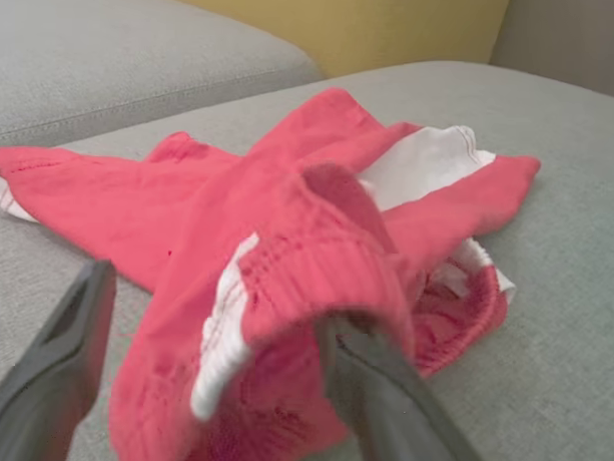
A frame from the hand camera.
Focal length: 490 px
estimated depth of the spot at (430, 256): 180 millimeters
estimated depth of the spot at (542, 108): 464 millimeters
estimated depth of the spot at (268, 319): 90 millimeters
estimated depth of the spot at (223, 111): 398 millimeters
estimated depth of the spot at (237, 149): 323 millimeters
